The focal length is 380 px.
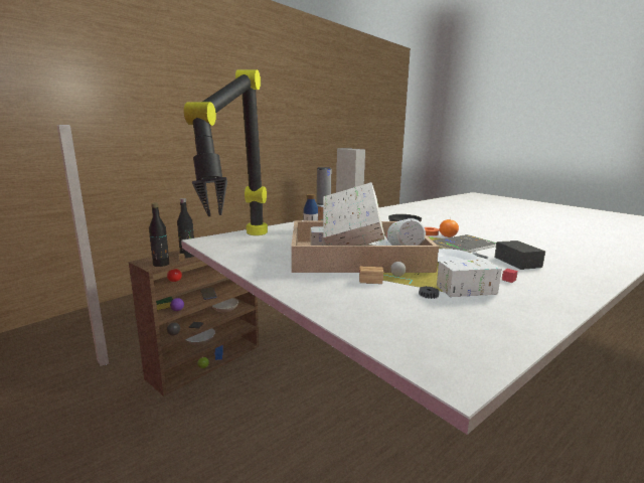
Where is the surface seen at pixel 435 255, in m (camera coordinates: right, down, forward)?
(0.309, 0.037, 1.042)

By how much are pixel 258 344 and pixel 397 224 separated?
1586 mm

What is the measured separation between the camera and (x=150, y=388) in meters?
2.01

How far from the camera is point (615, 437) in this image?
1734 mm

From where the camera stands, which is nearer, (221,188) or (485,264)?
(485,264)

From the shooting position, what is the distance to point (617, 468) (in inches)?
61.89

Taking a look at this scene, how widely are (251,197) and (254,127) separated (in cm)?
24.3

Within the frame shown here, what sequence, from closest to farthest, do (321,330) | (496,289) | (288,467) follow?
(321,330), (496,289), (288,467)

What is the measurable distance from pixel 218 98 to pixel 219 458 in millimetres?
1412

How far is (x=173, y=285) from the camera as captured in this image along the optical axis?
1.96m

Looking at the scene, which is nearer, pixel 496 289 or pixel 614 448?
pixel 496 289

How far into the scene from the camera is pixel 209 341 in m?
2.18

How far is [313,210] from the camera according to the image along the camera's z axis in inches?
51.51

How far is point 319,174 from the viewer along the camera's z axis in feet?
4.52

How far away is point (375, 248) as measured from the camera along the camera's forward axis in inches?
40.51

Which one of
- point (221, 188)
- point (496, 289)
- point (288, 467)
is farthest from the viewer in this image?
point (288, 467)

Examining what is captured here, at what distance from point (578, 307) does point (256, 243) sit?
3.052 feet

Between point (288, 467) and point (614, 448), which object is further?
point (614, 448)

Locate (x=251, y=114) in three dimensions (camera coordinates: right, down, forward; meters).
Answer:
(-0.235, -0.421, 1.263)

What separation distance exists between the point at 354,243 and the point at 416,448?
3.662ft

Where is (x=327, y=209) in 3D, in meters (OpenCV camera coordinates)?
(0.017, -0.096, 1.155)

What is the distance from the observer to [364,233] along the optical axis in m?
1.05

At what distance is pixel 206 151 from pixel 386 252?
551 mm
